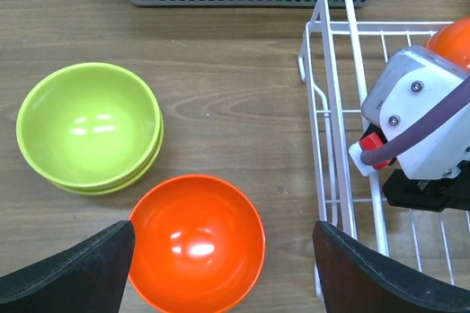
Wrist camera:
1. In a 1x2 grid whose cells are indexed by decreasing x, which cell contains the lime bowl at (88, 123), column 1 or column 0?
column 1
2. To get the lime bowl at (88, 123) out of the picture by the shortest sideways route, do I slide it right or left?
left
